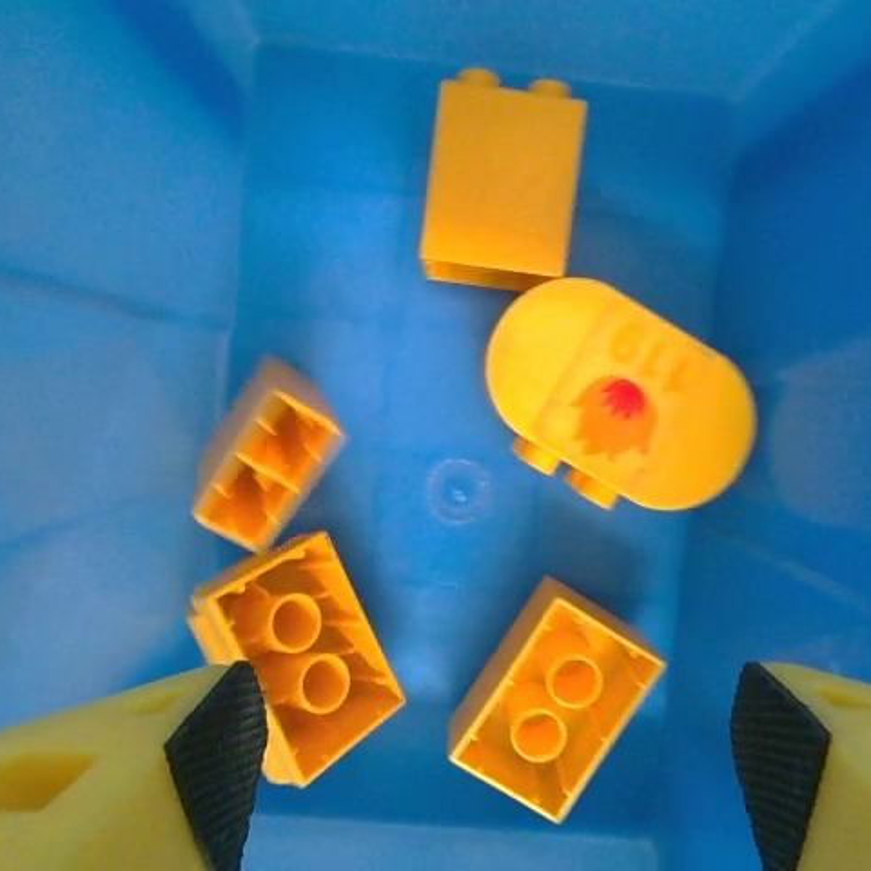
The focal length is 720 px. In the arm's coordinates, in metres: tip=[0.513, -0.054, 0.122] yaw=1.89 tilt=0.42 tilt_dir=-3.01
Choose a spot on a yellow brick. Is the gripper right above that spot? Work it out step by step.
Yellow brick: at (507, 146)
Where the gripper would land: (466, 552)
Offset right in the image ≈ 0.009 m
Offset up in the image ≈ 0.094 m
Image right, in the arm's axes = (cos(yaw), sin(yaw)) = (cos(1.89), sin(1.89)) = (-0.314, 0.949)
Image up, in the arm's axes = (-sin(yaw), cos(yaw)) = (-0.949, -0.314)
Move = offset right * image right + offset up * image up = 0.009 * (-0.314, 0.949) + 0.094 * (-0.949, -0.314) = (-0.092, -0.021) m
Target = tip + move = (0.513, -0.054) + (-0.092, -0.021) = (0.421, -0.075) m
Distance to move = sqrt((-0.092)^2 + (-0.021)^2) = 0.094 m
Lined up (within 0.02 m)? 0.094 >= 0.02, so no
